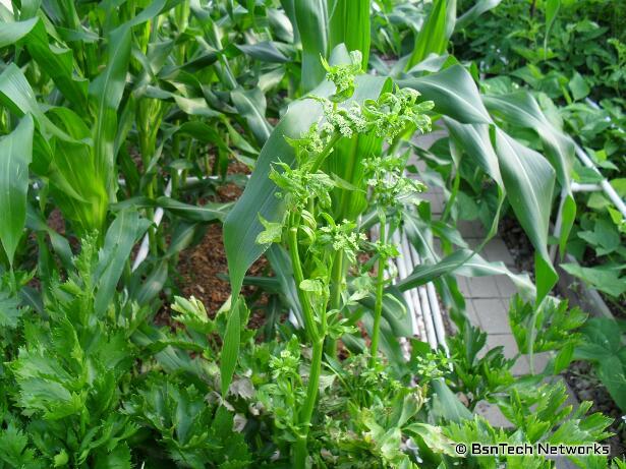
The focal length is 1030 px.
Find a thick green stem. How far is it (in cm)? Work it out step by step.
Position in the image: (378, 295)
Opposite edges: (372, 366), (384, 216)
Span in pixels = sqrt((384 - 372)**2 + (366 - 216)**2) = 150 px
True span ~ 29.1 cm
Distance = focal length * true span / span in pixels = 1030 * 29.1 / 150 = 199.8 cm
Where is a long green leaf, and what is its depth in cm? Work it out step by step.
Position in the image: (529, 199)
Opposite edges: (501, 130), (550, 289)
Span in pixels = sqrt((550 - 501)**2 + (289 - 130)**2) = 166 px
True span ~ 32.8 cm
Distance = focal length * true span / span in pixels = 1030 * 32.8 / 166 = 203.5 cm
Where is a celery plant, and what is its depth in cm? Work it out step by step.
Position in the image: (333, 235)
Opposite edges: (296, 464), (357, 52)
Span in pixels = sqrt((357 - 296)**2 + (464 - 52)**2) = 416 px
True span ~ 70.0 cm
Distance = focal length * true span / span in pixels = 1030 * 70.0 / 416 = 173.3 cm
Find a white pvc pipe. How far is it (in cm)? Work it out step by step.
Position in the image: (147, 237)
Opposite edges: (133, 271), (171, 180)
Span in pixels = sqrt((171 - 133)**2 + (271 - 180)**2) = 99 px
True span ~ 28.7 cm
Distance = focal length * true span / span in pixels = 1030 * 28.7 / 99 = 298.6 cm
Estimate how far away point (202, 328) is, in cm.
200.7
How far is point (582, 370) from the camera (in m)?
3.197
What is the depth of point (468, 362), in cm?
217.7
